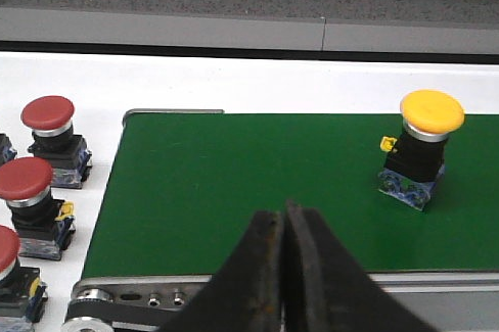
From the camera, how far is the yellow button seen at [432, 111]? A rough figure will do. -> Depth: 30 cm.
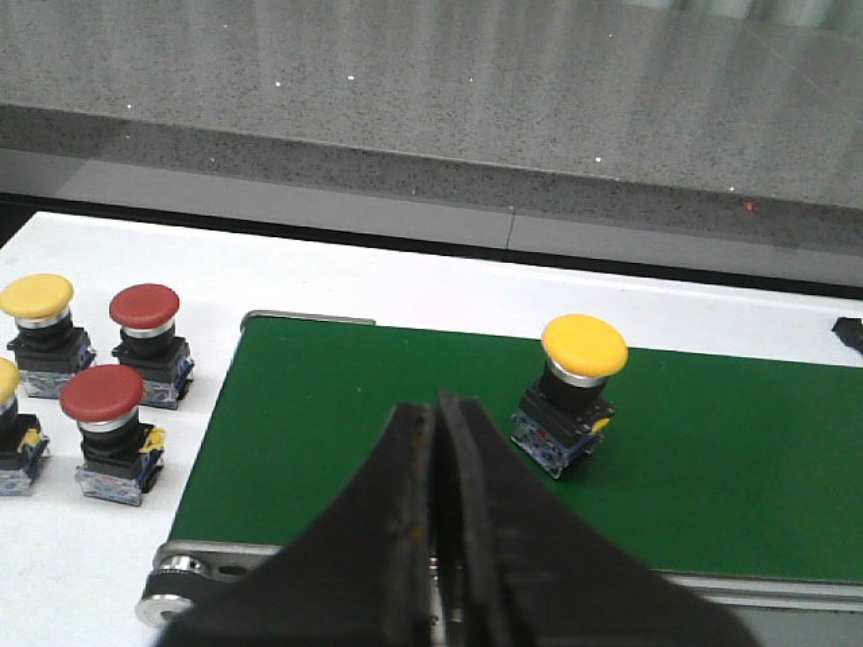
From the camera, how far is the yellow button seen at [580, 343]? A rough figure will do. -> Depth: 30 cm.
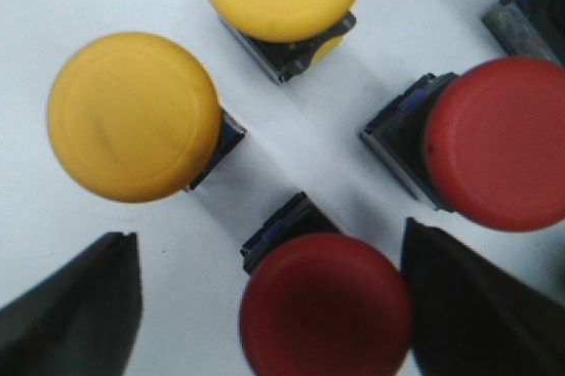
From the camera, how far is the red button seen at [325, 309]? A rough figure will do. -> Depth: 11 cm.
